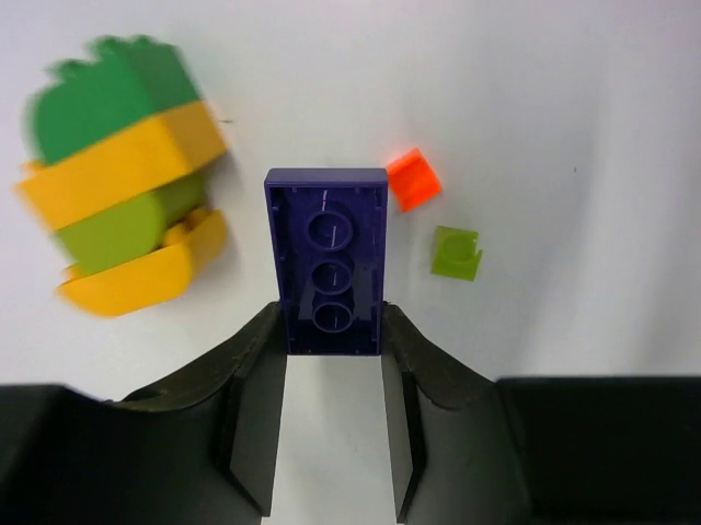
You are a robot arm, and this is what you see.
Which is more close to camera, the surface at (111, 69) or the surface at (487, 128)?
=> The surface at (111, 69)
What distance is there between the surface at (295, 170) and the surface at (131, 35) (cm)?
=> Approx. 8.2 centimetres
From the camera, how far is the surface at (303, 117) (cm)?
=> Approx. 15.0 centimetres
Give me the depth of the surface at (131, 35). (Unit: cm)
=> Approx. 14.5 centimetres
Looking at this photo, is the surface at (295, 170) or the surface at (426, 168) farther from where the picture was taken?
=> The surface at (426, 168)
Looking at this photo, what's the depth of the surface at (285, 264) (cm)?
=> Approx. 12.9 centimetres
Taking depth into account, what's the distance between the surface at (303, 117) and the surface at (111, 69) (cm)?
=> Approx. 5.9 centimetres
